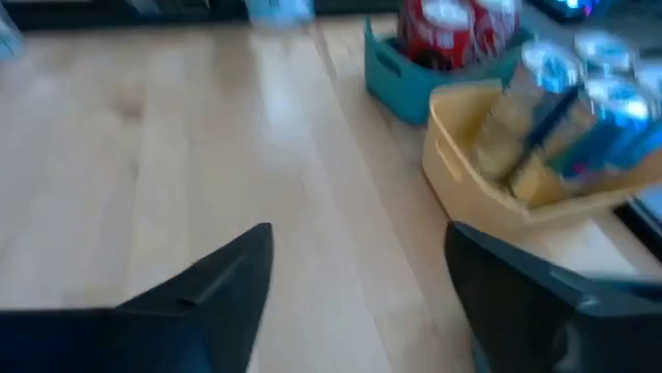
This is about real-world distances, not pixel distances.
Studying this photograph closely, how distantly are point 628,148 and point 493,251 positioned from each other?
0.923ft

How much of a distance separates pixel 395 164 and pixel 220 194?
0.621ft

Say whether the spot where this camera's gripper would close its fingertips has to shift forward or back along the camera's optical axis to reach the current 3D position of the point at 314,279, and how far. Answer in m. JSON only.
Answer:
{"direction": "forward", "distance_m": 0.177}

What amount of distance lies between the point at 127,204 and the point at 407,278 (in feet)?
0.877

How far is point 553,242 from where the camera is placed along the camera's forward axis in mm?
327

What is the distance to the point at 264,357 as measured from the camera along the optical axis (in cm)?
24.6

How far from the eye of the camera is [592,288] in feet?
0.216

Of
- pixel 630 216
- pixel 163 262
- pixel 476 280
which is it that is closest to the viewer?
pixel 476 280

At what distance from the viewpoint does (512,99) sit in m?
0.292

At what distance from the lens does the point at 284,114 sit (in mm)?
414

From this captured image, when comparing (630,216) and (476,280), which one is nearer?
(476,280)

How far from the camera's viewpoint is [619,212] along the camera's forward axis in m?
0.354

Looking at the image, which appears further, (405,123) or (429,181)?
(405,123)

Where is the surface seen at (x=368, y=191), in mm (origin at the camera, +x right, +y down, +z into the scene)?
(40, 6, 351)

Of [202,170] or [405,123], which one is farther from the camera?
[405,123]

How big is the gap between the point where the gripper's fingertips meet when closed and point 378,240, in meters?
0.210

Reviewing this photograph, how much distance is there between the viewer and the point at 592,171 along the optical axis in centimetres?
28.4

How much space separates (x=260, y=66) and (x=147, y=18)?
207 millimetres

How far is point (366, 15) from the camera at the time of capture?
1.950ft

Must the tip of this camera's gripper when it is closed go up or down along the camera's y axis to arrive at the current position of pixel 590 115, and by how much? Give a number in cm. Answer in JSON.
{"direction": "up", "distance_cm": 7.1}

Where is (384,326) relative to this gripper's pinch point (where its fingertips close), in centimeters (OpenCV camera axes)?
(3.2, 9.4, 15.7)

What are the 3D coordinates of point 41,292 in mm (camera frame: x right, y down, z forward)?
(-226, 84, 262)

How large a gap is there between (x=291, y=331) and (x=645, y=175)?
1.128 ft

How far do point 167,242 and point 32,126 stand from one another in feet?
0.756

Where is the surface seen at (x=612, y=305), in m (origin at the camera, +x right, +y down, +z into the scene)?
(0.051, 0.022, 0.060)

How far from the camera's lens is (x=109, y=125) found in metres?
0.379

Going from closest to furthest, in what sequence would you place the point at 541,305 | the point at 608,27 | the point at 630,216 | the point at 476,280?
the point at 541,305 → the point at 476,280 → the point at 630,216 → the point at 608,27
